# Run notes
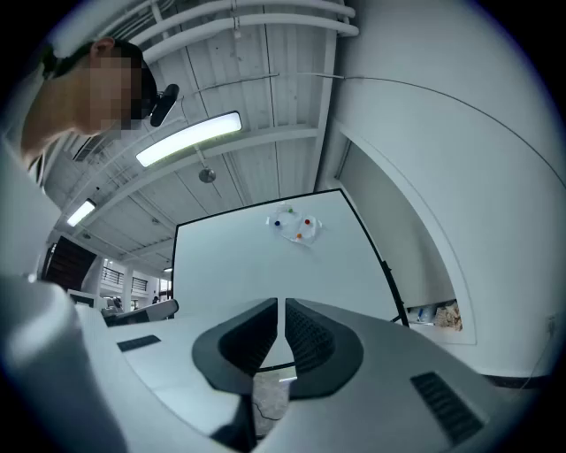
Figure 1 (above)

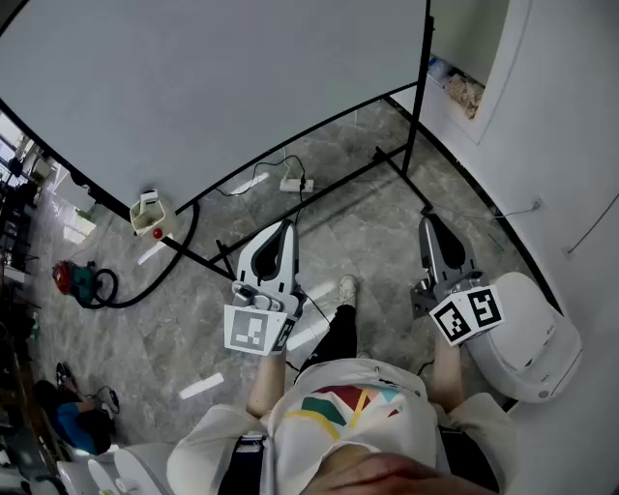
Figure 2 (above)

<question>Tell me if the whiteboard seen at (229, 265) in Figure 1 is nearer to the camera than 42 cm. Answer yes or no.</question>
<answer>No.</answer>
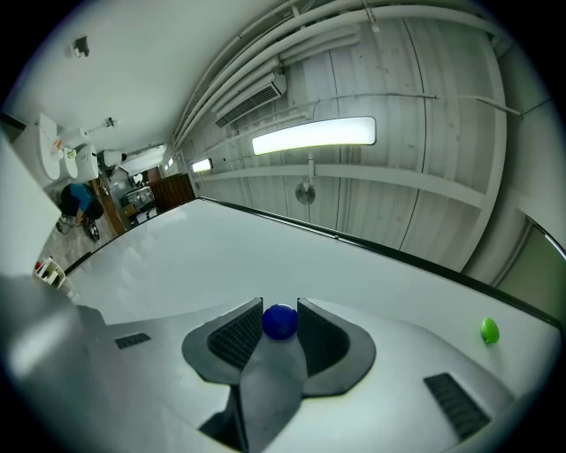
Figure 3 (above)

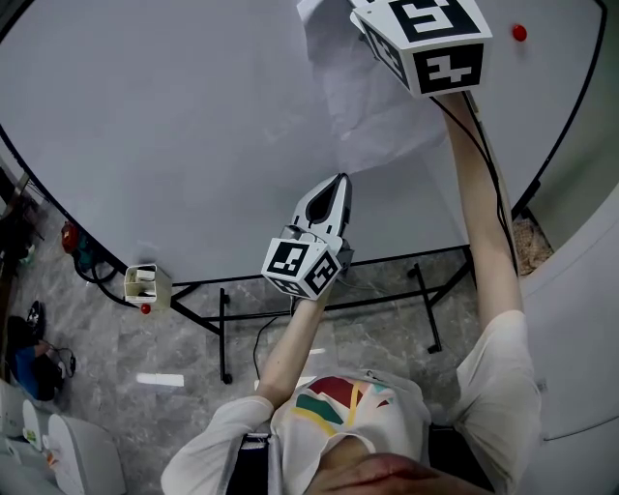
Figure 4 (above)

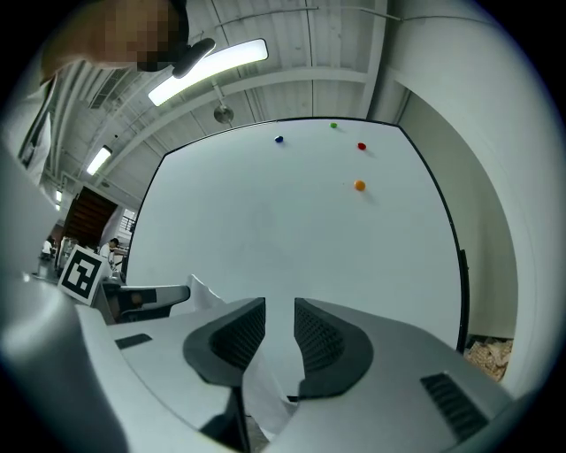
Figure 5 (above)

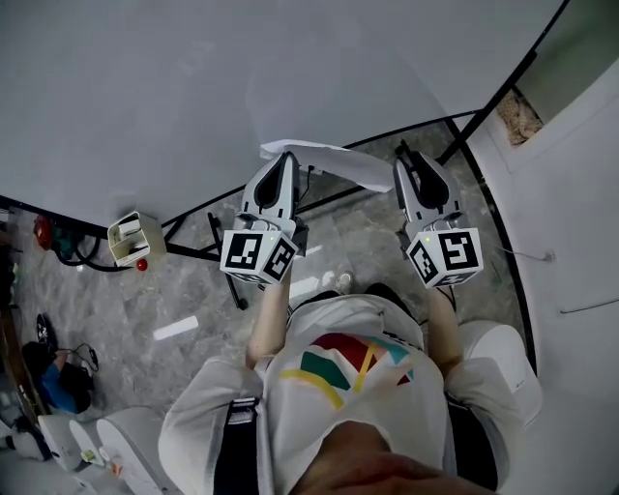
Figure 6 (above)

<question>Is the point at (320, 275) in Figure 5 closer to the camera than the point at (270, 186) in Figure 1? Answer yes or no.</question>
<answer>Yes.</answer>
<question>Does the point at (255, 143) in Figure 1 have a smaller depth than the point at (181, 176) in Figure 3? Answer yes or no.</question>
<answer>Yes.</answer>
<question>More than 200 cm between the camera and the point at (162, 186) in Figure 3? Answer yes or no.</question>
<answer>Yes.</answer>
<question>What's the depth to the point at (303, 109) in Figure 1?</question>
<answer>133.7 cm.</answer>
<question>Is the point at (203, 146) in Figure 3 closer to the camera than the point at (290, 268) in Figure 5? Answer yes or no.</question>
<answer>No.</answer>
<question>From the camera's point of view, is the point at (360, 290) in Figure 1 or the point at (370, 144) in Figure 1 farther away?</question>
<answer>The point at (370, 144) in Figure 1.</answer>
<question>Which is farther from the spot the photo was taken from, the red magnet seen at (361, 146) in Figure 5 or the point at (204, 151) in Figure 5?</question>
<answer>The point at (204, 151) in Figure 5.</answer>
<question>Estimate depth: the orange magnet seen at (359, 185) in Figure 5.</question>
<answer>31.5 cm.</answer>
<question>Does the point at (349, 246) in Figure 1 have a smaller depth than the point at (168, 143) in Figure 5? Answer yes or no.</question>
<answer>Yes.</answer>
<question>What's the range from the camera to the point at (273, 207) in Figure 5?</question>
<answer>33.4 cm.</answer>
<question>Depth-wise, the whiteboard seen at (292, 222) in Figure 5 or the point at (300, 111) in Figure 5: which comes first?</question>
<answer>The whiteboard seen at (292, 222) in Figure 5.</answer>
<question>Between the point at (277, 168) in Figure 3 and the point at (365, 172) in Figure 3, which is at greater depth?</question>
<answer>The point at (277, 168) in Figure 3.</answer>
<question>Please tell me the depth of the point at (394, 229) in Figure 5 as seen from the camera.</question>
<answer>27.3 cm.</answer>
